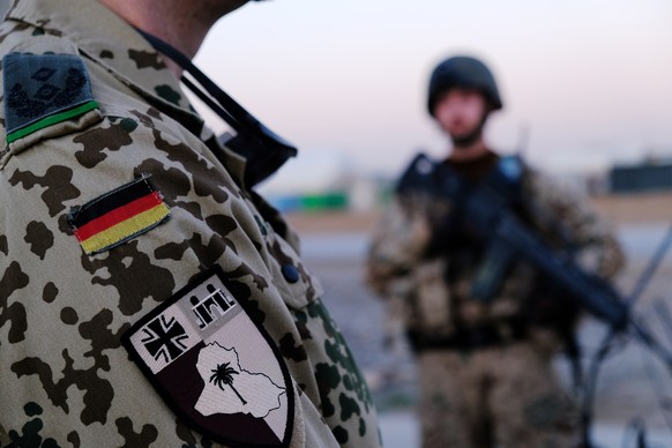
Q: Is the width of the combat helmet above 0.09 m? (Y/N)
A: Y
Q: Can you tell how far the combat helmet is from the camera, in meters?
A: 4.45 m
Q: What is the maximum extent of the flecktarn camouflage jacket at (454, 270), in meters?
A: 0.81 m
Q: From this vantage point, how far off is the flecktarn camouflage jacket at (454, 270), in meters?
A: 4.48 m
